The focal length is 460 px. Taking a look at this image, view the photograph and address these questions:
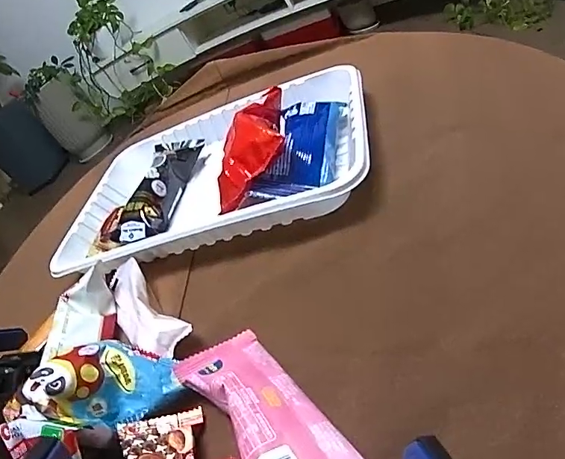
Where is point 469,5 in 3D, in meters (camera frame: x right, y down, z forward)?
(0.834, -1.022, 1.742)

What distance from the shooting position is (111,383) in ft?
0.735

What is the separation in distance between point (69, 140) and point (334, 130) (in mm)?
2365

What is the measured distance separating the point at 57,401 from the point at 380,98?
36.5cm

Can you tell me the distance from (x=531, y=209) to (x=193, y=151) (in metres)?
0.318

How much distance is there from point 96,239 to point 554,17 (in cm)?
194.9

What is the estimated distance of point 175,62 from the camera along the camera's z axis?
6.945 feet

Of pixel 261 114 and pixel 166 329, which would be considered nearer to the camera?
pixel 166 329

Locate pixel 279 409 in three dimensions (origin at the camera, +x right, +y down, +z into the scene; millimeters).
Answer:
(0, 78, 188)

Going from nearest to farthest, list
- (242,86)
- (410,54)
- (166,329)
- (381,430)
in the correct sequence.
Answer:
1. (381,430)
2. (166,329)
3. (410,54)
4. (242,86)

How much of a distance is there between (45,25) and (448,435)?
2.717m

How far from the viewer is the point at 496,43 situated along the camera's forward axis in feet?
1.361

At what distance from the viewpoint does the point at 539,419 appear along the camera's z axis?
0.509ft

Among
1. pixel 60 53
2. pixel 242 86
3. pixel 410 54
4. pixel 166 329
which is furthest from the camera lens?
pixel 60 53

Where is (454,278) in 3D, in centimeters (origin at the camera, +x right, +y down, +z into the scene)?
(9.1, 2.3, 22.9)

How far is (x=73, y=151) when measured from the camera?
2.418m

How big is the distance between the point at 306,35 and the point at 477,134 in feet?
6.461

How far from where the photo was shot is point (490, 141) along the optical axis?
30.2 cm

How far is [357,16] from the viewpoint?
199.7 cm

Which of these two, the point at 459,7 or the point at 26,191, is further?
the point at 26,191

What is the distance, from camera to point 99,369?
8.77 inches

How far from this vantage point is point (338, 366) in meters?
0.219

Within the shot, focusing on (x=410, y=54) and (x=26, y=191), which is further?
(x=26, y=191)
